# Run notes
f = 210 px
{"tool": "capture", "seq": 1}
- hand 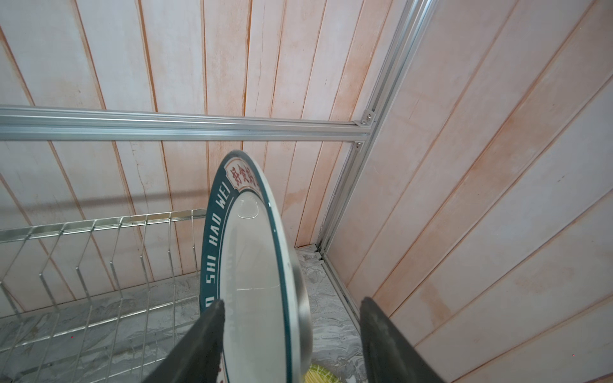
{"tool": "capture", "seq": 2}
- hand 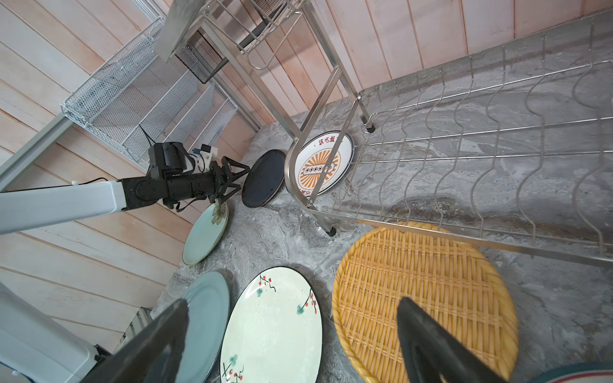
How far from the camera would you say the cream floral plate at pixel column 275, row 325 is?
~13.2 inches
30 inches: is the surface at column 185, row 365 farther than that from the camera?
no
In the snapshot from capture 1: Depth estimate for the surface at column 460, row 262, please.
~14.8 inches
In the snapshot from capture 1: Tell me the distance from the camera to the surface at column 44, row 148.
~12.3 inches
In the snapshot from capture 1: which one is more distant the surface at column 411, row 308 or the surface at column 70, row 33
the surface at column 411, row 308
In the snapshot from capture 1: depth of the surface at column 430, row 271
~16.6 inches
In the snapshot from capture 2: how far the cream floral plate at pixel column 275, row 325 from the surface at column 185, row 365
~9.3 inches
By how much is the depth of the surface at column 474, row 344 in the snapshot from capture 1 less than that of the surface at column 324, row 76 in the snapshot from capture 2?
9.7 inches
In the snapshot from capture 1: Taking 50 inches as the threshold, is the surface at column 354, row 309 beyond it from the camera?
no
